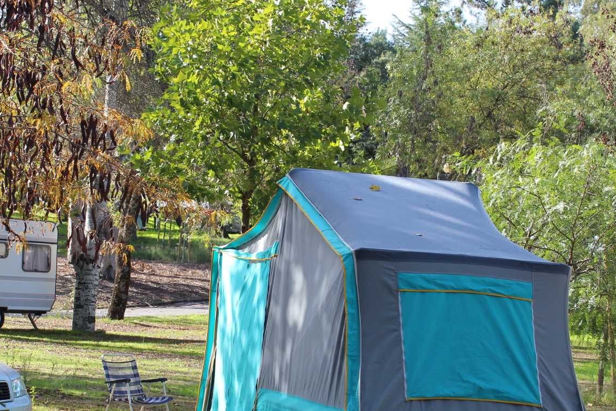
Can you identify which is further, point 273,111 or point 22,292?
point 22,292

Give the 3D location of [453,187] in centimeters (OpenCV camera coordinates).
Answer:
(124, -15, 898)

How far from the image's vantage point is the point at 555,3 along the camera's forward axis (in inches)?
2610

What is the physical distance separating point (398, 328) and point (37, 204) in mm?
8298

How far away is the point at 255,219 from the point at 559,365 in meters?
8.70

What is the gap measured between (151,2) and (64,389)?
420 inches

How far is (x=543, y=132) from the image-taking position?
23.4 metres

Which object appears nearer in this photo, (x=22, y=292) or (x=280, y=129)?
(x=280, y=129)

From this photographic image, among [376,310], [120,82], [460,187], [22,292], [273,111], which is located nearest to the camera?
[376,310]

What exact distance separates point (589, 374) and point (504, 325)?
60.1 ft

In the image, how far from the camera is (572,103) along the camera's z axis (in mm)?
28439

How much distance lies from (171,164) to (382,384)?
842cm

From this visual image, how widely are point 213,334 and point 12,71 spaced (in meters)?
3.19

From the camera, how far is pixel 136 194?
11.3 m

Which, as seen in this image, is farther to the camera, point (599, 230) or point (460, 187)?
point (599, 230)

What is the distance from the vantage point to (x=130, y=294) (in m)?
41.4

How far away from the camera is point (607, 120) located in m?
28.3

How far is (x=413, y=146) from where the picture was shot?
33.3 m

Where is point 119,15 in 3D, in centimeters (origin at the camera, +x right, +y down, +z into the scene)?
(-401, -401, 2226)

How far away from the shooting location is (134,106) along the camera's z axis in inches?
1013

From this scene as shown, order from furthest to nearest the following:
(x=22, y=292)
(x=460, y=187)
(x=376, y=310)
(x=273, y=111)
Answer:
(x=22, y=292)
(x=273, y=111)
(x=460, y=187)
(x=376, y=310)

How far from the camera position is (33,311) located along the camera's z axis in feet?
95.3

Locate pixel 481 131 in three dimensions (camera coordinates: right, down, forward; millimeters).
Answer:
(5453, -2305, 33031)
